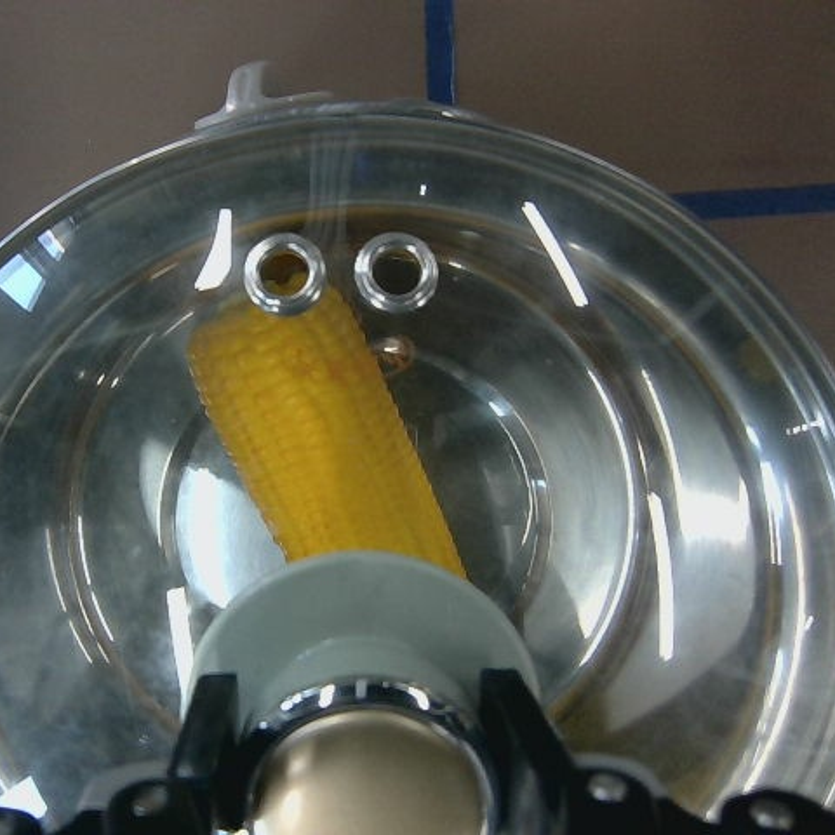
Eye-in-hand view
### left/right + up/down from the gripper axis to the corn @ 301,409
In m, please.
It's 0.011 m left and 0.055 m up.

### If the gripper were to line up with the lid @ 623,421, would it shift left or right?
I'm going with right.

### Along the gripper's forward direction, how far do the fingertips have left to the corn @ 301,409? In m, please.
0.063 m in the pointing direction.

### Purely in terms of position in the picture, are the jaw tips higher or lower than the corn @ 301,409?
The jaw tips are lower in the picture.

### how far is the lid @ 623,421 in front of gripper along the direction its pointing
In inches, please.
The lid @ 623,421 is 3.5 in ahead.

